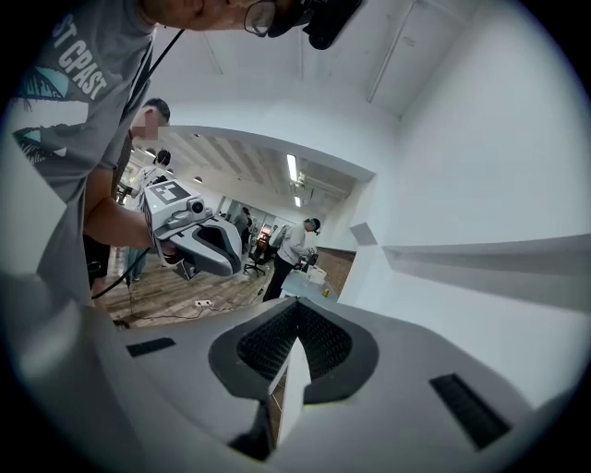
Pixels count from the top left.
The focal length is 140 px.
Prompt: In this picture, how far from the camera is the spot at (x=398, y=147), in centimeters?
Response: 109.1

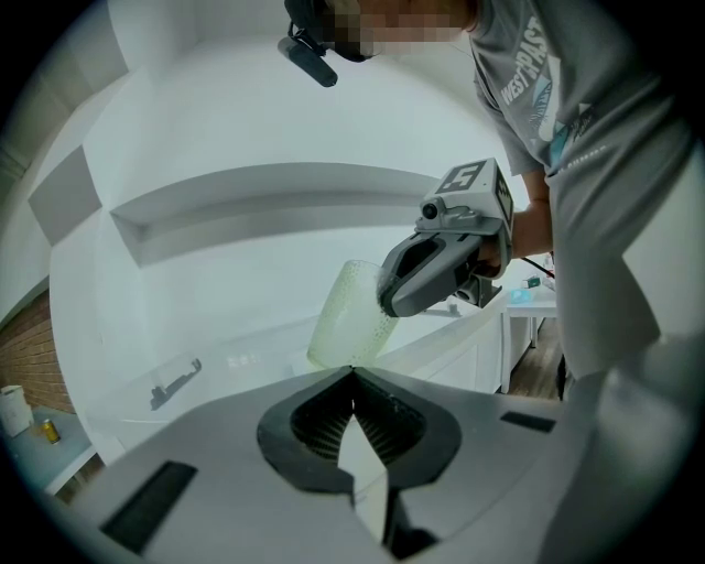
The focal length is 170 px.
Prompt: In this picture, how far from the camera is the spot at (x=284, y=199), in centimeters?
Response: 46.5

